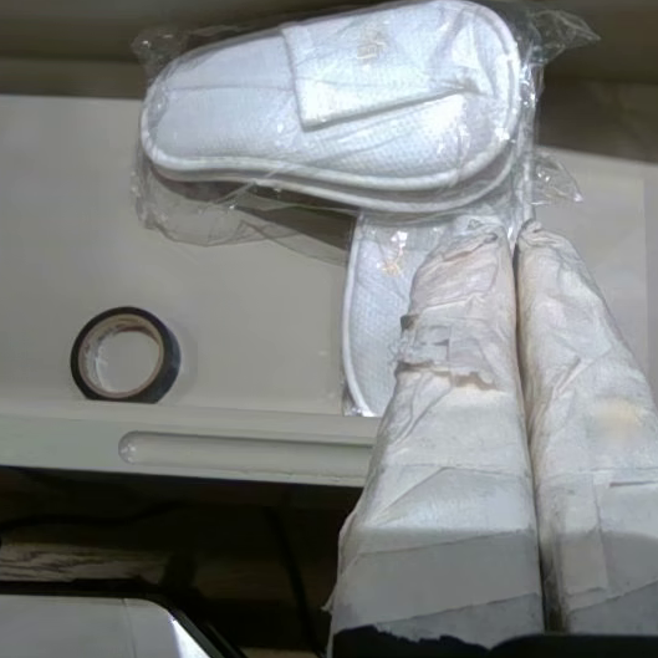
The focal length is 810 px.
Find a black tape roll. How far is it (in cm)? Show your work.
Pixel: (118, 320)
Edge pixels: (71, 354), (179, 354)
Apparent size = 179 - 71 = 108 px
Actual size: about 6.7 cm
Distance from the camera = focal length * actual size / apparent size = 810 * 6.7 / 108 = 50.2 cm
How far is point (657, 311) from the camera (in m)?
0.52
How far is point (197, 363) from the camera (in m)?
0.51
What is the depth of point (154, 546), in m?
0.84
